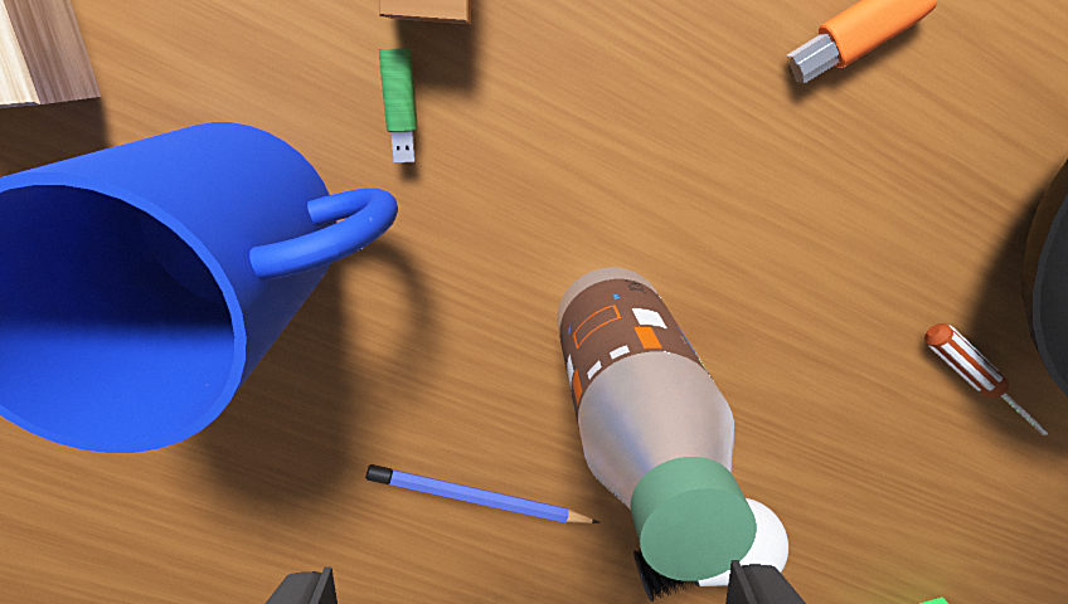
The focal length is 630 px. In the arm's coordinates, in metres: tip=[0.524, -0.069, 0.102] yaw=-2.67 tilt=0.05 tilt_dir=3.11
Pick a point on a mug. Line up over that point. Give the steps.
Mug: at (142, 297)
Spot straight below the gripper: (512, 277)
Offset right in the image ≈ -0.144 m
Offset up in the image ≈ 0.006 m, after correcting for the viewing angle (in raw pixels, the point is below the landing spot)
Image right, in the arm's axes = (cos(yaw), sin(yaw)) = (cos(-2.67), sin(-2.67)) = (-0.891, -0.454)
Image up, in the arm's axes = (-sin(yaw), cos(yaw)) = (0.454, -0.891)
Move = offset right × image right + offset up × image up = -0.144 × (-0.891, -0.454) + 0.006 × (0.454, -0.891) = (0.131, 0.060) m
Goal = tip + move = (0.524, -0.069) + (0.131, 0.060) = (0.655, -0.009) m
Length of the move = √(0.131² + 0.060²) = 0.144 m
Lined up before the move (within 0.02 m)? 0.144 ≥ 0.02, so no
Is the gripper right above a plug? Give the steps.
Plug: at (399, 101)
Spot straight below the gripper: (512, 277)
Offset right in the image ≈ -0.041 m
Offset up in the image ≈ 0.077 m
Image right, in the arm's axes = (cos(yaw), sin(yaw)) = (cos(-2.67), sin(-2.67)) = (-0.891, -0.454)
Image up, in the arm's axes = (-sin(yaw), cos(yaw)) = (0.454, -0.891)
Move = offset right × image right + offset up × image up = -0.041 × (-0.891, -0.454) + 0.077 × (0.454, -0.891) = (0.071, -0.050) m
Goal = tip + move = (0.524, -0.069) + (0.071, -0.050) = (0.595, -0.119) m
Length of the move = √(0.071² + (-0.050)²) = 0.087 m
Lined up (within 0.02 m)? 0.087 ≥ 0.02, so no
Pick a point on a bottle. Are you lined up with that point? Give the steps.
Bottle: at (654, 424)
Spot straight below the gripper: (512, 277)
Offset right in the image ≈ 0.038 m
Offset up in the image ≈ -0.005 m
Image right, in the arm's axes = (cos(yaw), sin(yaw)) = (cos(-2.67), sin(-2.67)) = (-0.891, -0.454)
Image up, in the arm's axes = (-sin(yaw), cos(yaw)) = (0.454, -0.891)
Move = offset right × image right + offset up × image up = 0.038 × (-0.891, -0.454) + (-0.005) × (0.454, -0.891) = (-0.036, -0.013) m
Goal = tip + move = (0.524, -0.069) + (-0.036, -0.013) = (0.488, -0.082) m
Length of the move = √((-0.036)² + (-0.013)²) = 0.038 m
Lined up (within 0.02 m)? 0.038 ≥ 0.02, so no
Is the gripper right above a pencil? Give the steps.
Pencil: at (474, 495)
Spot straight below the gripper: (512, 277)
Offset right in the image ≈ -0.021 m
Offset up in the image ≈ -0.113 m
Image right, in the arm's axes = (cos(yaw), sin(yaw)) = (cos(-2.67), sin(-2.67)) = (-0.891, -0.454)
Image up, in the arm's axes = (-sin(yaw), cos(yaw)) = (0.454, -0.891)
Move = offset right × image right + offset up × image up = -0.021 × (-0.891, -0.454) + (-0.113) × (0.454, -0.891) = (-0.033, 0.110) m
Goal = tip + move = (0.524, -0.069) + (-0.033, 0.110) = (0.491, 0.041) m
Length of the move = √((-0.033)² + 0.110²) = 0.115 m
Lined up (within 0.02 m)? 0.115 ≥ 0.02, so no
